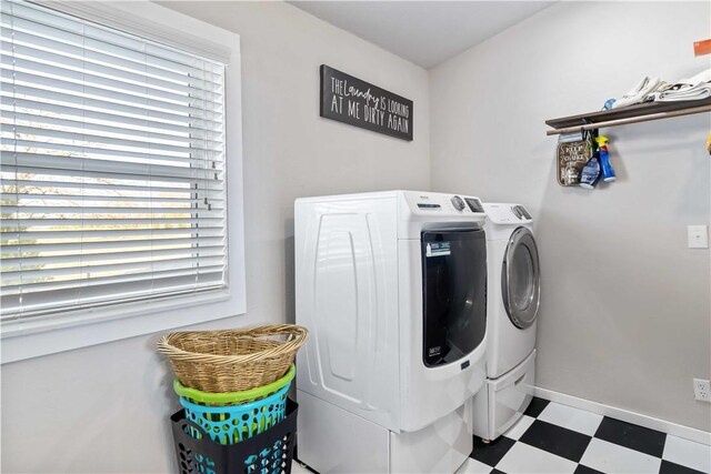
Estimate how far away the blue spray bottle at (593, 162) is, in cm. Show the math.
Edge pixels: (596, 132), (584, 188)
True size ≈ 34.4 cm
Apparent size = sqrt((596 - 584)^2 + (188 - 132)^2) = 57 px
Focal length ≈ 350 px
Distance from the camera = focal length * true size / apparent size = 350 * 34.4 / 57 = 211.2 cm
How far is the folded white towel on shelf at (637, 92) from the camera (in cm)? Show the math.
Edge pixels: (610, 108), (664, 82)
True size ≈ 31.1 cm
Apparent size = sqrt((664 - 610)^2 + (108 - 82)^2) = 60 px
Distance from the camera = focal length * true size / apparent size = 350 * 31.1 / 60 = 181.4 cm
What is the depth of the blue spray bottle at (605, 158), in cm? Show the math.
Edge pixels: (600, 135), (610, 182)
True size ≈ 28.4 cm
Apparent size = sqrt((610 - 600)^2 + (182 - 135)^2) = 48 px
Distance from the camera = focal length * true size / apparent size = 350 * 28.4 / 48 = 207.1 cm
